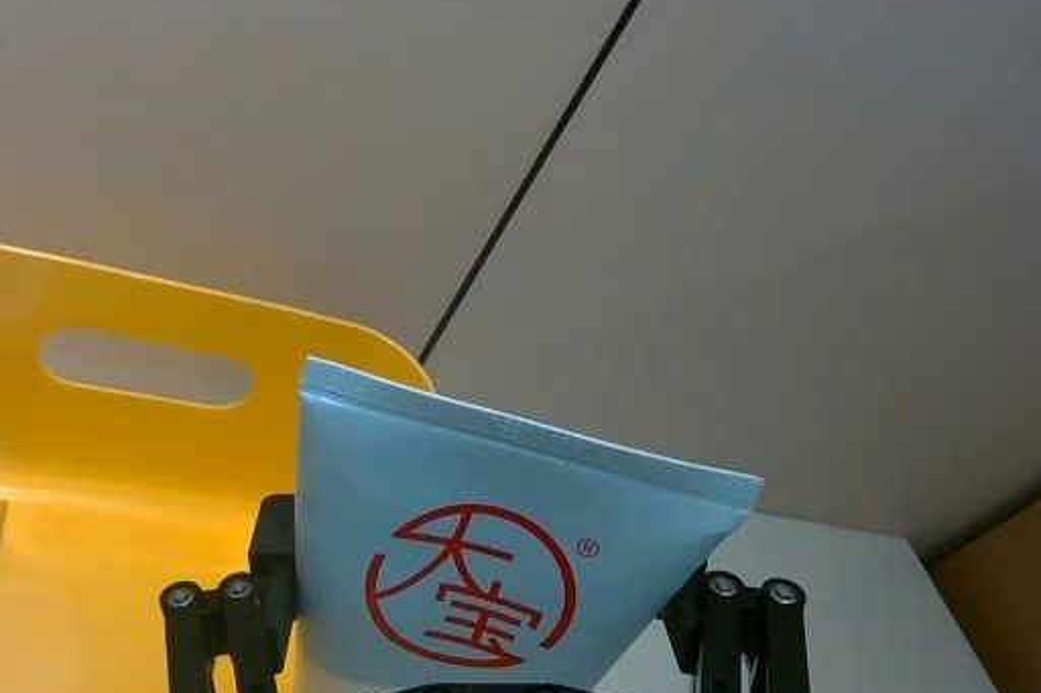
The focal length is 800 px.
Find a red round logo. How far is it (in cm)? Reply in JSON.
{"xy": [486, 555], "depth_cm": 14.1}
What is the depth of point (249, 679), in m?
0.132
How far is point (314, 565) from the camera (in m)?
0.147
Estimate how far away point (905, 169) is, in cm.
34.1
